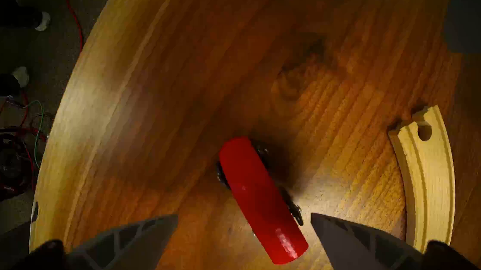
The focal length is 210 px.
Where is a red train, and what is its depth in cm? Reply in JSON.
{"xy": [260, 202], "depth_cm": 10.4}
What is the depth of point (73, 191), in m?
0.141
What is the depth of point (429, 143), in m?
0.122
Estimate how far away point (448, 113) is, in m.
0.130
